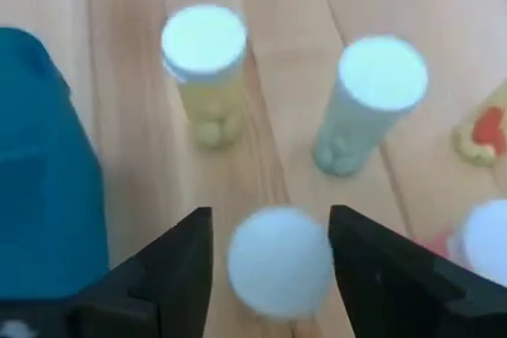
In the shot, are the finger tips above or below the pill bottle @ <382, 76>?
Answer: The finger tips appear below the pill bottle @ <382, 76> in the shot.
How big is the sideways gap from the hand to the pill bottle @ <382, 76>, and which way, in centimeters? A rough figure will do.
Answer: Roughly 3cm to the right.
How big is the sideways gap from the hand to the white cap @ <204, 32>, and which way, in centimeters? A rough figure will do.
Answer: Roughly 2cm to the left.
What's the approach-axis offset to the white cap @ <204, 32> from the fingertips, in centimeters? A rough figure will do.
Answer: About 4cm, forward only.
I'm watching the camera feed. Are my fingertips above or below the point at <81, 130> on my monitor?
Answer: The fingertips appear below the point at <81, 130> in the frame.
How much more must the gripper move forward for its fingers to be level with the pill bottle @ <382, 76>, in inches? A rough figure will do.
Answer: The pill bottle @ <382, 76> is 1in ahead.
